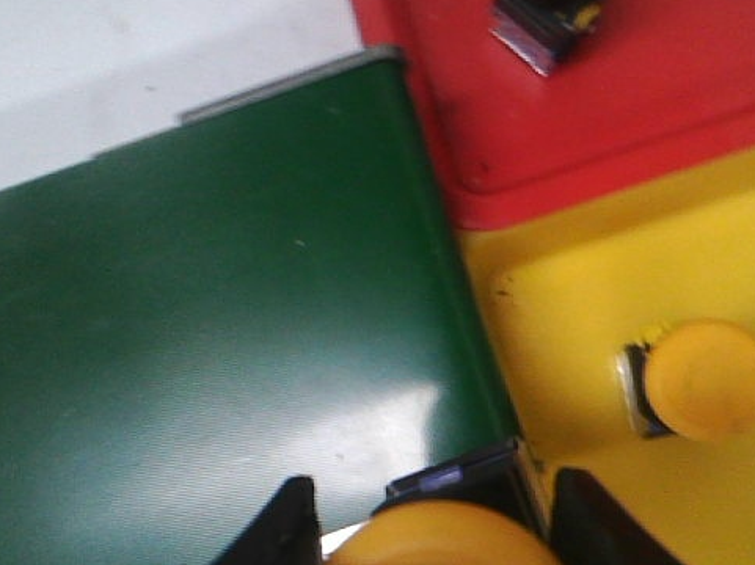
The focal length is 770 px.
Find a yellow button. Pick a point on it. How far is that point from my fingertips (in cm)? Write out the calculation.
Where the fingertips would meet: pixel (452, 534), depth ≈ 11.7 cm
Yellow button: pixel (708, 375), depth ≈ 23.4 cm
Ahead = object depth - fingertip depth = 23.4 - 11.7 = 11.7 cm
Right of the fingertips ≈ 8.0 cm
Down from the fingertips ≈ -1.6 cm
Distance = √(ahead² + right² + down²) = √(11.7² + 8.0² + (-1.6)²) = 14.3 cm
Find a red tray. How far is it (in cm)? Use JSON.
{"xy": [708, 61], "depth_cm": 32.7}
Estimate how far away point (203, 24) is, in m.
0.348
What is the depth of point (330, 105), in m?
0.264
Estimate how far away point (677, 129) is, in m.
0.323
